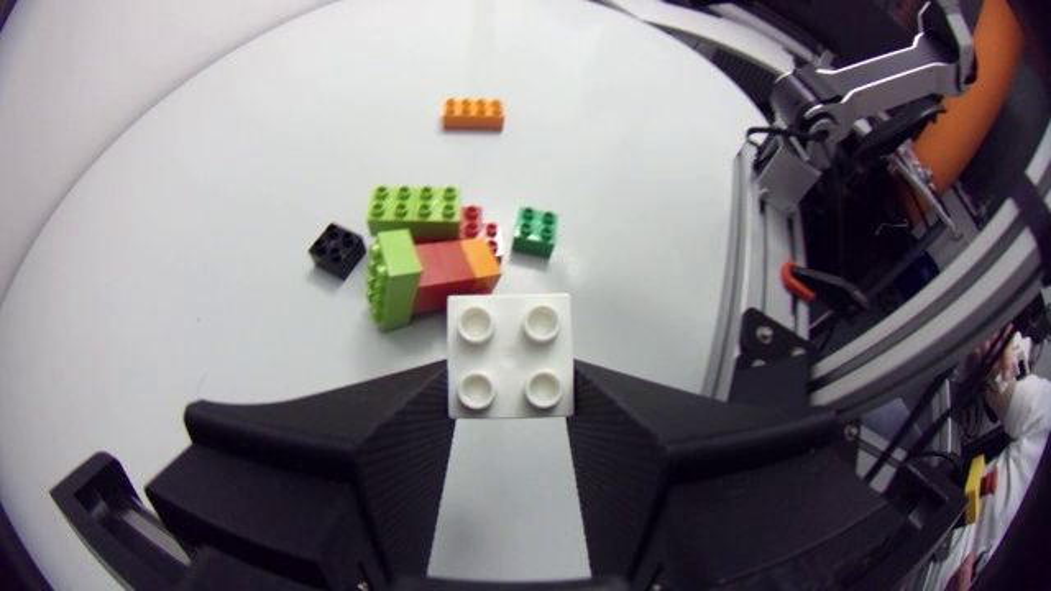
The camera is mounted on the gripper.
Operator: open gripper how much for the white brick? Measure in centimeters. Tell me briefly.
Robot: 3.3 centimetres or so.
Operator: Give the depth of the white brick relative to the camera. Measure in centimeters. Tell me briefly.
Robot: It's about 9.2 centimetres away.
